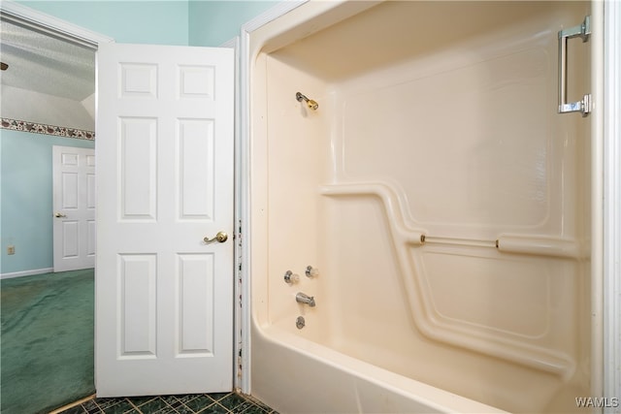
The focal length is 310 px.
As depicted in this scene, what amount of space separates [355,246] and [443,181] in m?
0.69

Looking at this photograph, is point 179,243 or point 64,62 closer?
point 179,243

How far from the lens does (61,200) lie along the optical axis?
4797 millimetres

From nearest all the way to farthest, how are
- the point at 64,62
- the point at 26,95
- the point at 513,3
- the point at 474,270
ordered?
the point at 513,3 < the point at 474,270 < the point at 64,62 < the point at 26,95

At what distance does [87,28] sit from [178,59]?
56 cm

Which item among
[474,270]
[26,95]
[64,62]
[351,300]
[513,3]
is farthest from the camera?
[26,95]

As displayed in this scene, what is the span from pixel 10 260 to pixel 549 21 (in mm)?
6364

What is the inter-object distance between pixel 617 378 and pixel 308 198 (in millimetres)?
1578

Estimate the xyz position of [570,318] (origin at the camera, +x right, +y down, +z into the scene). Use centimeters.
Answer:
(118, 51, 141)

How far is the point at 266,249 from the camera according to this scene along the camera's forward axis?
1.77m

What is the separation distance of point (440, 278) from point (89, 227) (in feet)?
18.0

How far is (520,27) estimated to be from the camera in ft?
4.99

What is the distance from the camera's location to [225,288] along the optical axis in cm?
176

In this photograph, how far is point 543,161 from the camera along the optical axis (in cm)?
148

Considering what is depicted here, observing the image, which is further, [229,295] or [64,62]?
[64,62]

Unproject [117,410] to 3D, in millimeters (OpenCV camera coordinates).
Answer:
(-1000, 1058, 1610)

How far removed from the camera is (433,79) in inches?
70.2

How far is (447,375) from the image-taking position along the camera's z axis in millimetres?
1712

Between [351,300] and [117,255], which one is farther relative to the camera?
[351,300]

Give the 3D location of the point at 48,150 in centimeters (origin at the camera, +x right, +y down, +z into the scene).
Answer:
(-396, -85, 468)

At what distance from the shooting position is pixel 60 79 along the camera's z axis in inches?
150

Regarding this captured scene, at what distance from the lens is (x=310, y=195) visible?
2092 mm

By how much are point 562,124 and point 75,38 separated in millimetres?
2525
